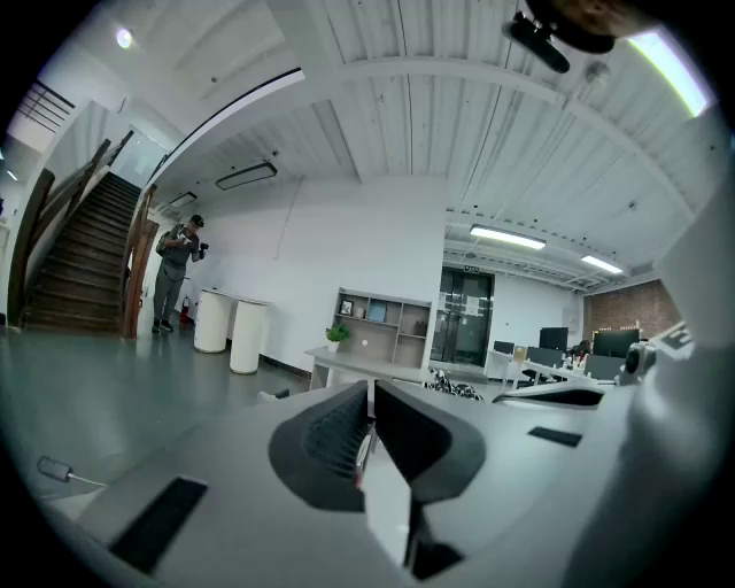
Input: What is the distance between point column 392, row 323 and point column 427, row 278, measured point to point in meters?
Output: approx 0.55 m
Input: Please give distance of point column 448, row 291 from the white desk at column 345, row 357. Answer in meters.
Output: Best guess: 3.41 m.
